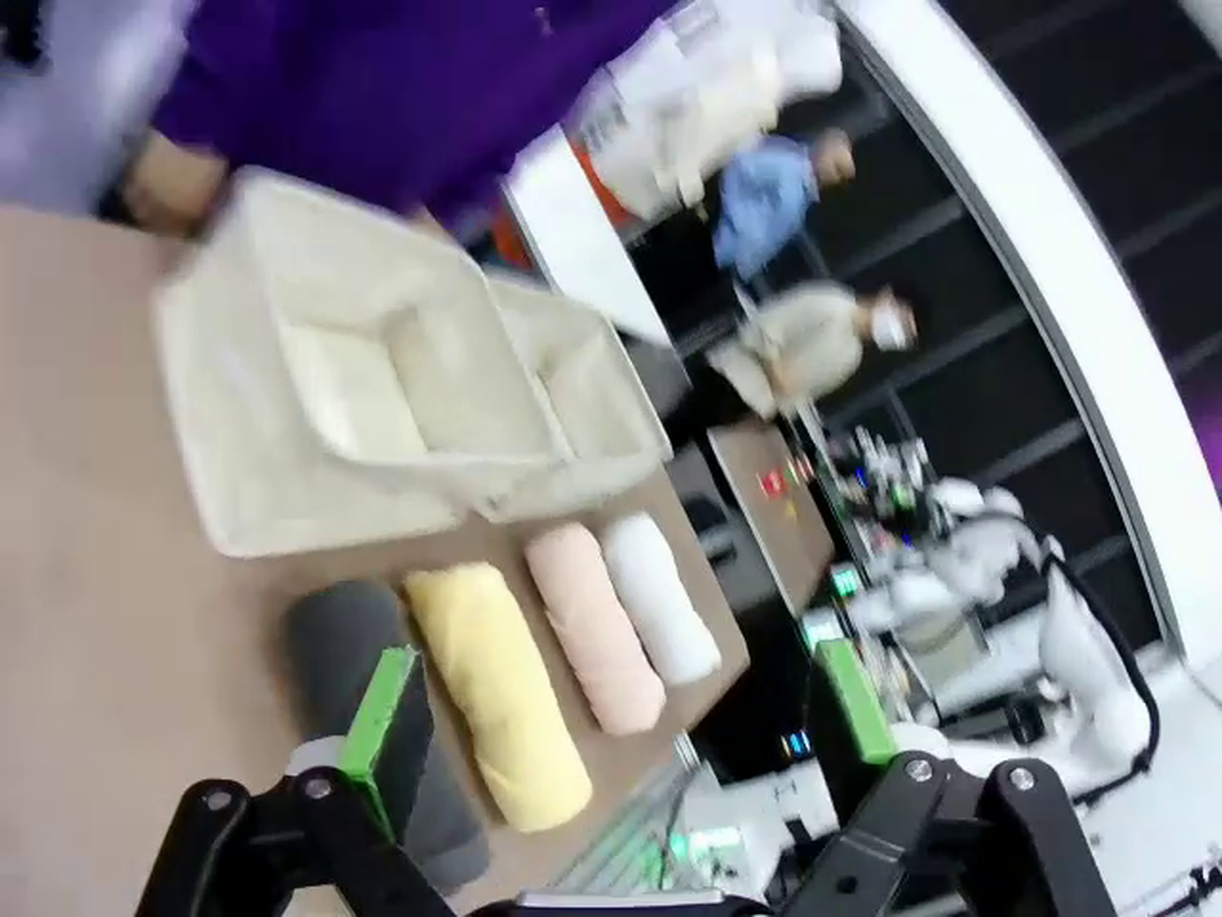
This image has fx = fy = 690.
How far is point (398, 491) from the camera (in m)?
0.475
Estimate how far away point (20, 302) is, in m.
0.328
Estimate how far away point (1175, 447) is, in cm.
283.2
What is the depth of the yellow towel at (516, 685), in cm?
54.4
